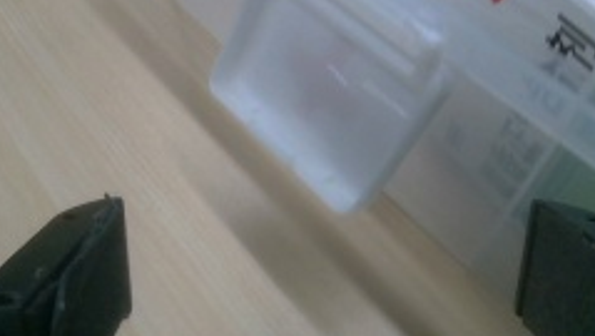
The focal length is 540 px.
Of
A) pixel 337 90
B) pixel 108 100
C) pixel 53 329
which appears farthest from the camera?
pixel 108 100

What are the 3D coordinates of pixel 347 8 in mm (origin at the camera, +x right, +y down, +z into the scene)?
(12, -40, 140)

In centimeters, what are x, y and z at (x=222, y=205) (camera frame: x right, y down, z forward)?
(-3.0, 1.5, 21.3)

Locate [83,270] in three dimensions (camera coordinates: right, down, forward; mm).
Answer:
(-31, 15, 76)

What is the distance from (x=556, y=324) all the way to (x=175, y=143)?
0.568 feet

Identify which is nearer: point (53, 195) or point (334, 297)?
point (334, 297)

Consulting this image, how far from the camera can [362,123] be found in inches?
5.81

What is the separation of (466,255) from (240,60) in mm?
106

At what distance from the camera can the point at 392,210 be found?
0.690 feet

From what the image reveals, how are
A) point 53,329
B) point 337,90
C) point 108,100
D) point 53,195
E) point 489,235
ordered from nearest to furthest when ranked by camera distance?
1. point 53,329
2. point 337,90
3. point 489,235
4. point 53,195
5. point 108,100

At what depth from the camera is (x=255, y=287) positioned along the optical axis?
0.640 ft

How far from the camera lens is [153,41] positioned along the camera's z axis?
261mm

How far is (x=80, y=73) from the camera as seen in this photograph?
252 millimetres

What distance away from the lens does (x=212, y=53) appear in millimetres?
256

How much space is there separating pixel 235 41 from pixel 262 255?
79mm

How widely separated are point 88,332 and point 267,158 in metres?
0.151

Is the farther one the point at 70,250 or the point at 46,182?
the point at 46,182

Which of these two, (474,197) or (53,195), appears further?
(53,195)

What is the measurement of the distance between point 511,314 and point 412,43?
11.1 cm

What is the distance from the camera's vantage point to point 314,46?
15.4 centimetres

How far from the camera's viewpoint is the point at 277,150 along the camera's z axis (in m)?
0.162

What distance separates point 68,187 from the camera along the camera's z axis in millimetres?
219
